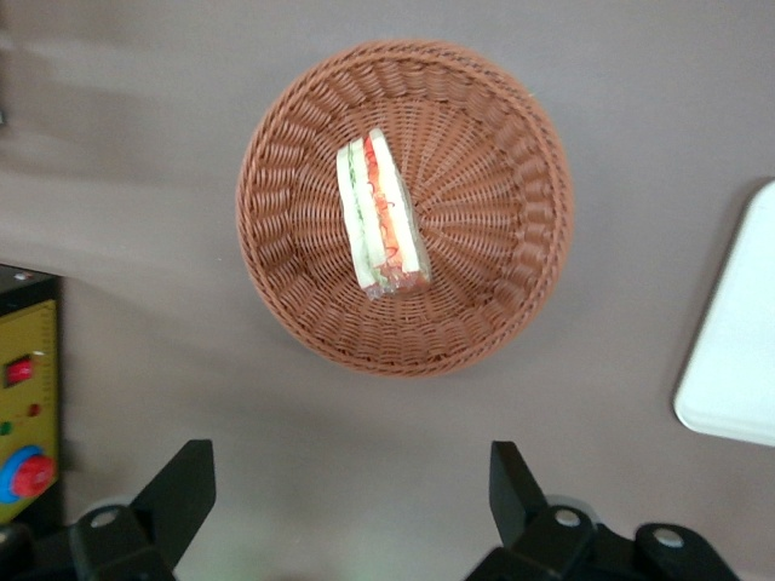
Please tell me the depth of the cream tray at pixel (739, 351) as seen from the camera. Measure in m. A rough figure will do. About 0.47 metres.
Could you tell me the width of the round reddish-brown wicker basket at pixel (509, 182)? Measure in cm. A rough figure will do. About 29 centimetres.
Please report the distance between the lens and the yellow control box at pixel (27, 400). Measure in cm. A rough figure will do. About 49 centimetres.
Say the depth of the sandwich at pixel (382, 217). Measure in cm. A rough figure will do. About 37 centimetres.
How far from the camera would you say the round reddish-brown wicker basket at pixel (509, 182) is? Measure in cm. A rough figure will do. About 44 centimetres.
